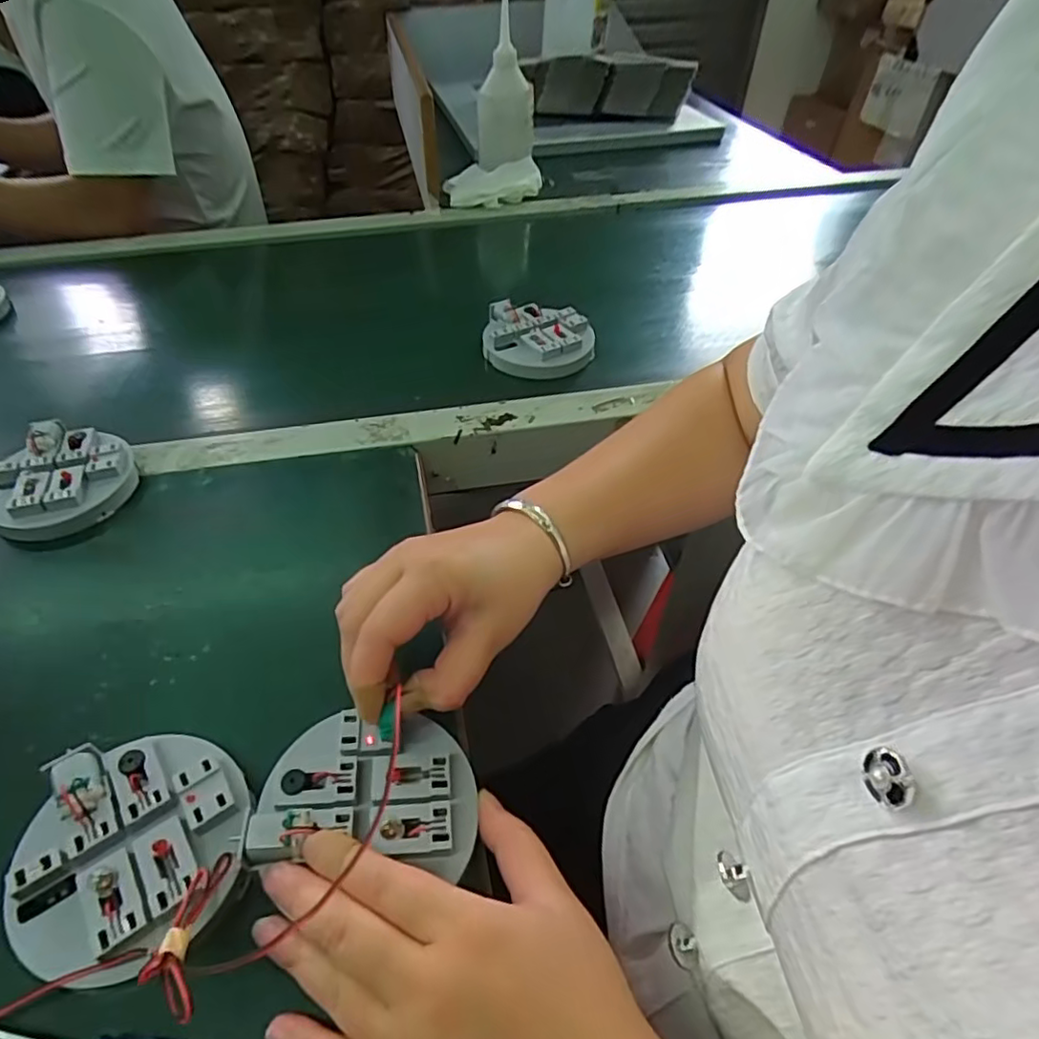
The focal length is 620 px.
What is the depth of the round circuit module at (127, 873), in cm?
28.7
